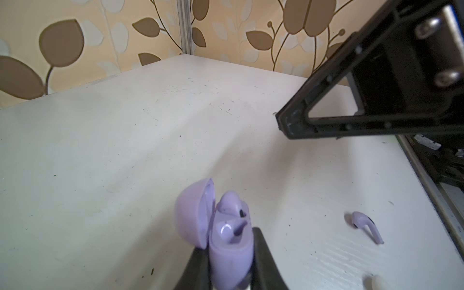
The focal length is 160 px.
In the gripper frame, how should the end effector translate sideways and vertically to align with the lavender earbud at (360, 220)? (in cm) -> 13.5 centimeters to the right, then 5.6 centimeters down
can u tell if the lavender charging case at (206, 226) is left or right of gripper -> Left
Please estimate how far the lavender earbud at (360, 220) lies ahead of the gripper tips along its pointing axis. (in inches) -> 2.2 inches
